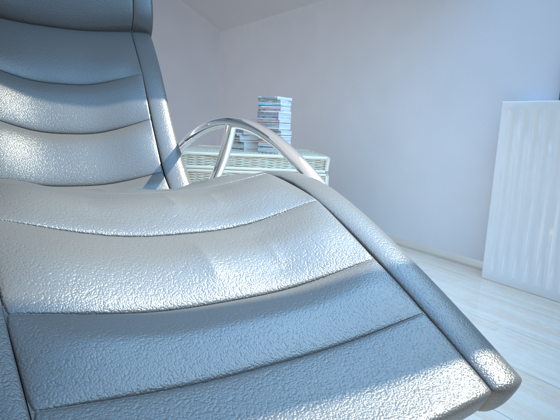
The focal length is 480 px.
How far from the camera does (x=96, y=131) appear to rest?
5.17 ft

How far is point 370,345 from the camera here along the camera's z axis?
616mm

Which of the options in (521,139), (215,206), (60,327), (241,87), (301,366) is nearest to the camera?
(60,327)

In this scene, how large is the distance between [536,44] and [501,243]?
0.88 m

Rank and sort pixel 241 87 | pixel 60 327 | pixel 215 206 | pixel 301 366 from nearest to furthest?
1. pixel 60 327
2. pixel 301 366
3. pixel 215 206
4. pixel 241 87

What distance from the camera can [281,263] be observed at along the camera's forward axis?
2.40 feet

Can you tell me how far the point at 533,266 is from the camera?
6.68ft

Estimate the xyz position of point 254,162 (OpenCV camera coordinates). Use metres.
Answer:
(-0.12, -0.23, 2.37)

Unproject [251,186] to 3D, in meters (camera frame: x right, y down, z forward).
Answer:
(-0.05, -0.05, 0.93)

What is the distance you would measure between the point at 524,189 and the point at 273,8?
8.04 ft

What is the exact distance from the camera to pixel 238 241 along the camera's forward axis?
758mm

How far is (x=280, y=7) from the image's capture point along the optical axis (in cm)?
364

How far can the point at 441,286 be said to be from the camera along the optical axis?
209cm

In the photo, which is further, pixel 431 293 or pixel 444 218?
pixel 444 218

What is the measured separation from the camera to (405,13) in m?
2.70

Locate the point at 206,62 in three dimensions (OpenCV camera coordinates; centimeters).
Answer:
(-69, -138, 454)

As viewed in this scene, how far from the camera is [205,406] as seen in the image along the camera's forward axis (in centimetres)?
48

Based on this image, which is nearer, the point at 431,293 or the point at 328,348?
the point at 328,348

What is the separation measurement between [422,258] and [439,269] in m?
0.18

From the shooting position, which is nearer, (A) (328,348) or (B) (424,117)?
(A) (328,348)

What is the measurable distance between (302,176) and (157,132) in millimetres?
782

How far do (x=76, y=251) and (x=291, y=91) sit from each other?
10.5ft

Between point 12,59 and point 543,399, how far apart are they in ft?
5.95
